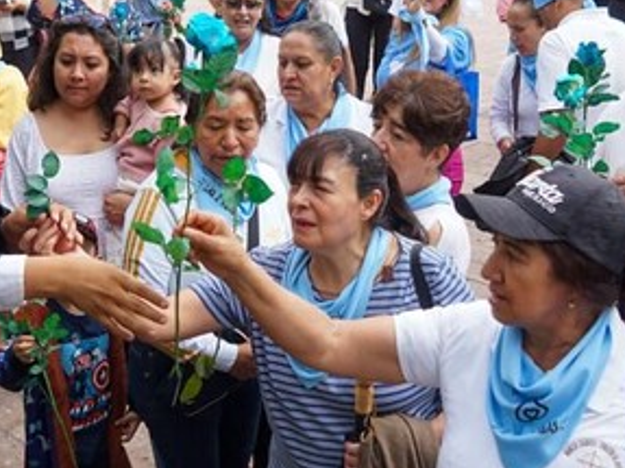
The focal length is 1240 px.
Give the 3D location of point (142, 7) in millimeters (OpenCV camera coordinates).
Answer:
(-1213, -1616, 8745)

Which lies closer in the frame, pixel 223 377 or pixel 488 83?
pixel 223 377

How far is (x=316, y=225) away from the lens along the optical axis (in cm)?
310

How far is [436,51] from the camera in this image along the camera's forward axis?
6.59 meters

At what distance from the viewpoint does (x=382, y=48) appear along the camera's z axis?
9.31m

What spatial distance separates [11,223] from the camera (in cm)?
328

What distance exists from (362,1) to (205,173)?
5.62 m

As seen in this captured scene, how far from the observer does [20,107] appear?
5.78 meters

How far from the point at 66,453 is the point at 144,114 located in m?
1.44

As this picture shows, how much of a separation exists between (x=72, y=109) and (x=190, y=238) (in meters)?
2.01

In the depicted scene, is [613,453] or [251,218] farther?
[251,218]

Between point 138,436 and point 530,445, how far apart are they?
124 inches

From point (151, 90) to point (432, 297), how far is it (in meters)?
1.91

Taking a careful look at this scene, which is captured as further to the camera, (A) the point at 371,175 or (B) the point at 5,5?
(B) the point at 5,5

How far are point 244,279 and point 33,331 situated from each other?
95 cm

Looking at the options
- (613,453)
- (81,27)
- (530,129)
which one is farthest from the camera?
(530,129)

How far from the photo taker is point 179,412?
3.66m

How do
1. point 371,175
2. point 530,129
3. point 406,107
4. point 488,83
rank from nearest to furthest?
point 371,175, point 406,107, point 530,129, point 488,83

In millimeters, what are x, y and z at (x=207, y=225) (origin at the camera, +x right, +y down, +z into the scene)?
(-235, -21, 2793)

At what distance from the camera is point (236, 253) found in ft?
9.07

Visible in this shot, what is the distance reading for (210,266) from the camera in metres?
2.78

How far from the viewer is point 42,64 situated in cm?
460

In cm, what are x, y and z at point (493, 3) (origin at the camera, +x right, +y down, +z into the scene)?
(232, -296, 1566)
